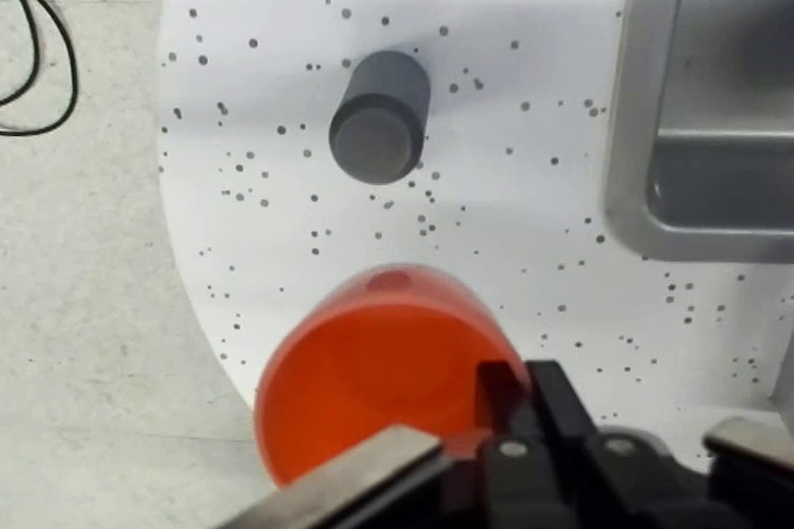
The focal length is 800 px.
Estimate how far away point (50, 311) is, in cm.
104.8
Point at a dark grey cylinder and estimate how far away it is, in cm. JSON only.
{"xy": [382, 112], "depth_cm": 22.3}
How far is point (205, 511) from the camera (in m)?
1.238
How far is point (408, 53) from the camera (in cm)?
26.7
